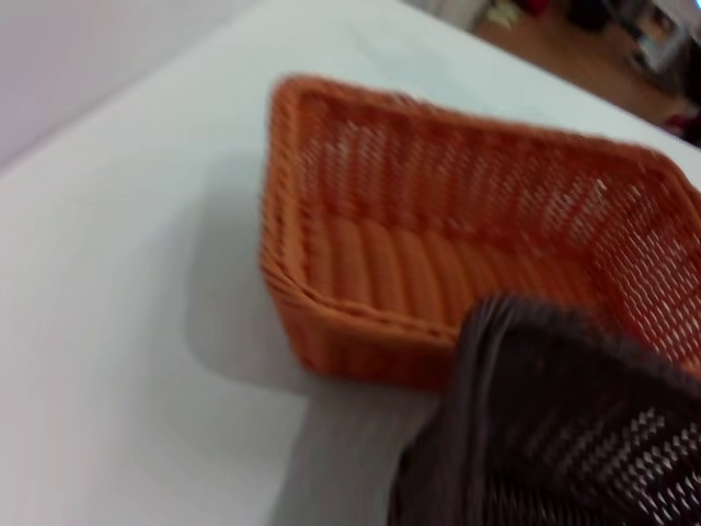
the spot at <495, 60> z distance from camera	88 cm.
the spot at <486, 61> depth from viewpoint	87 cm.
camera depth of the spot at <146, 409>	41 cm.
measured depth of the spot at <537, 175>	57 cm.
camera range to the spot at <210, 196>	55 cm.
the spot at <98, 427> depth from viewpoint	39 cm.
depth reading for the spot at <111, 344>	43 cm.
